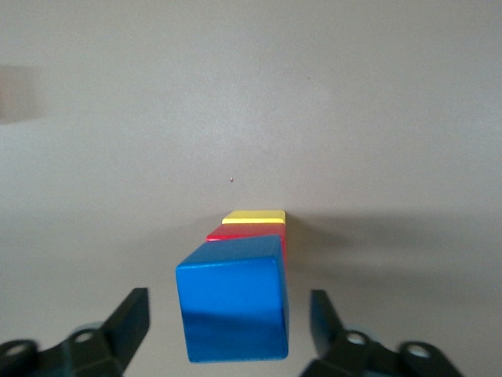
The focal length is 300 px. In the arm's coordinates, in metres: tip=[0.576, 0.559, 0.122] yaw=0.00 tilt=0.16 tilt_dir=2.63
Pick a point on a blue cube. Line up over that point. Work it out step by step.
Blue cube: at (233, 303)
Spot straight below the gripper: (233, 300)
Gap right in the picture ≈ 0.006 m
Gap up in the picture ≈ 0.010 m
Picture right, in the arm's axes = (cos(yaw), sin(yaw)) = (cos(0.00), sin(0.00)) = (1.000, 0.000)
Picture up, in the arm's axes = (-sin(yaw), cos(yaw)) = (0.000, 1.000)
Move = gap right · picture right + gap up · picture up = 0.006 · (1.000, 0.000) + 0.010 · (0.000, 1.000) = (0.006, 0.010) m
New position = tip + move = (0.576, 0.559) + (0.006, 0.010) = (0.582, 0.569) m
Distance to move = √(0.006² + 0.010²) = 0.012 m
Already lined up (within 0.02 m)? 0.012 < 0.02, so yes
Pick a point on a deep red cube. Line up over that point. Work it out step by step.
Deep red cube: at (239, 232)
Spot straight below the gripper: (233, 300)
Gap right in the picture ≈ -0.001 m
Gap up in the picture ≈ 0.031 m
Picture right, in the arm's axes = (cos(yaw), sin(yaw)) = (cos(0.00), sin(0.00)) = (1.000, 0.000)
Picture up, in the arm's axes = (-sin(yaw), cos(yaw)) = (0.000, 1.000)
Move = gap right · picture right + gap up · picture up = -0.001 · (1.000, 0.000) + 0.031 · (0.000, 1.000) = (-0.001, 0.031) m
New position = tip + move = (0.576, 0.559) + (-0.001, 0.031) = (0.575, 0.590) m
Distance to move = √((-0.001)² + 0.031²) = 0.031 m
Already lined up (within 0.02 m)? 0.031 ≥ 0.02, so no
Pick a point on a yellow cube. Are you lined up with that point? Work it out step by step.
Yellow cube: at (252, 216)
Spot straight below the gripper: (233, 300)
Gap right in the picture ≈ 0.000 m
Gap up in the picture ≈ 0.034 m
Picture right, in the arm's axes = (cos(yaw), sin(yaw)) = (cos(0.00), sin(0.00)) = (1.000, 0.000)
Picture up, in the arm's axes = (-sin(yaw), cos(yaw)) = (0.000, 1.000)
Move = gap right · picture right + gap up · picture up = 0.000 · (1.000, 0.000) + 0.034 · (0.000, 1.000) = (0.000, 0.034) m
New position = tip + move = (0.576, 0.559) + (0.000, 0.034) = (0.576, 0.593) m
Distance to move = √(0.000² + 0.034²) = 0.034 m
Lined up (within 0.02 m)? 0.034 ≥ 0.02, so no
